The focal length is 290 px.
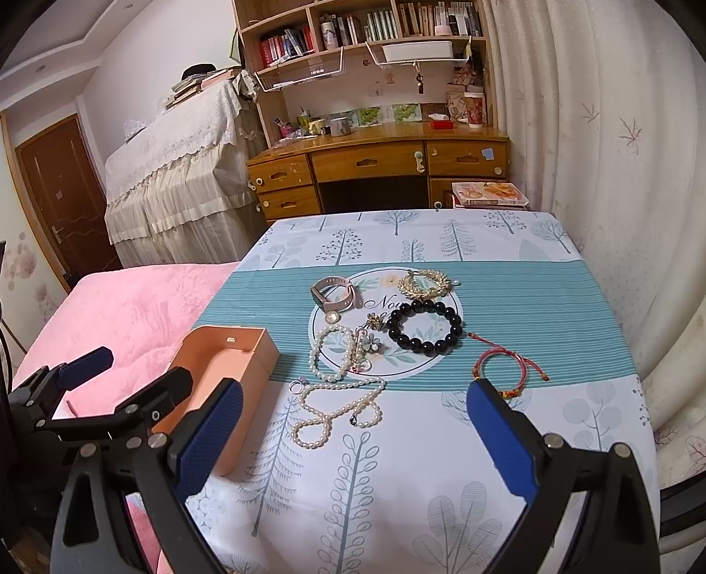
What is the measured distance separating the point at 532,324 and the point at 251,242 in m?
1.437

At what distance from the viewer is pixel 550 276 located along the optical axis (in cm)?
36.3

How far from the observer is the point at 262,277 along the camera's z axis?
1.657ft

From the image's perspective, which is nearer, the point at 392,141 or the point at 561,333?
the point at 561,333

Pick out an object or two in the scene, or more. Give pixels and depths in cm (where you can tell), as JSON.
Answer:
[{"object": "long pearl necklace", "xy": [335, 412]}, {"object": "tabletop", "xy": [585, 314], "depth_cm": 29.3}]

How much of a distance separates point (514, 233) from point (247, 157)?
1340 mm

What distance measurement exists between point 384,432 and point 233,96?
158.4cm

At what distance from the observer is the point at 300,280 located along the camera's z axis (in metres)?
0.472

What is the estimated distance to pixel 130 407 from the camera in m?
0.089

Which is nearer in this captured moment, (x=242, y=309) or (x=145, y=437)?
(x=145, y=437)

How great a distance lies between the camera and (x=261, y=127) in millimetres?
1360

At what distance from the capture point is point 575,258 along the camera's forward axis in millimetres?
380

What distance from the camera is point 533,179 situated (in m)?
0.805

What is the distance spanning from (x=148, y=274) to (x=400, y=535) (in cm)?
120.7

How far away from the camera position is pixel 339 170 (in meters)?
1.164

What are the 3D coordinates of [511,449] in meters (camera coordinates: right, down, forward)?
(0.051, 0.051, 0.069)

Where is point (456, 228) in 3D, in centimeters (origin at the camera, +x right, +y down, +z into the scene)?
(19.9, -11.4, 51.1)

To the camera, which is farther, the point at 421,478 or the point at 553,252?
the point at 553,252
